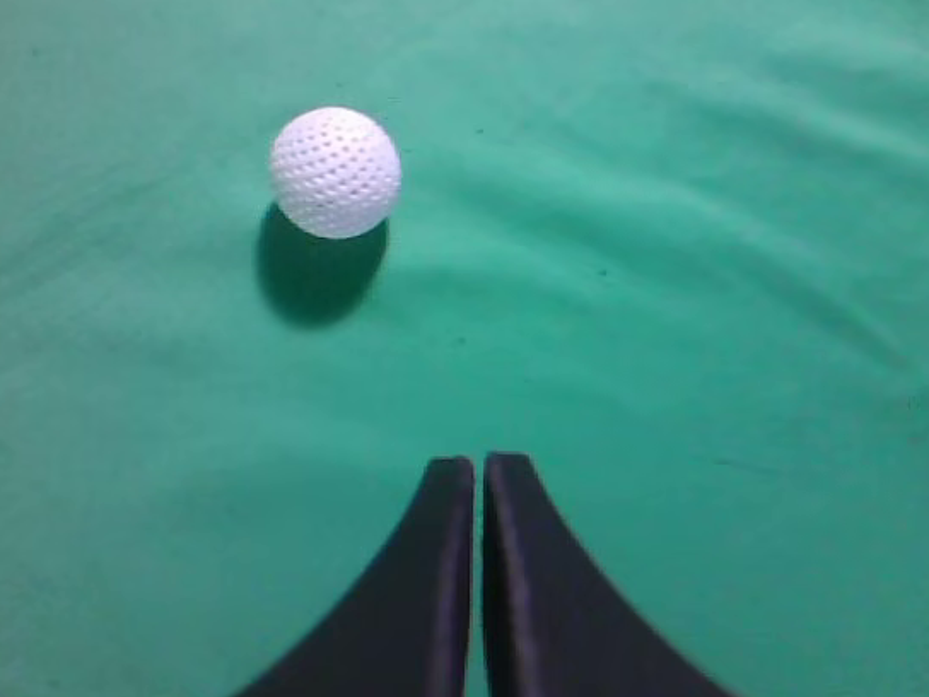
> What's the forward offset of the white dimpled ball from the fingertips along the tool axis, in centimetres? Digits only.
13.8
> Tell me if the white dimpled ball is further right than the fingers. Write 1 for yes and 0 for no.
0
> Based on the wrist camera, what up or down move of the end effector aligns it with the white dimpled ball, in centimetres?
up 2.3
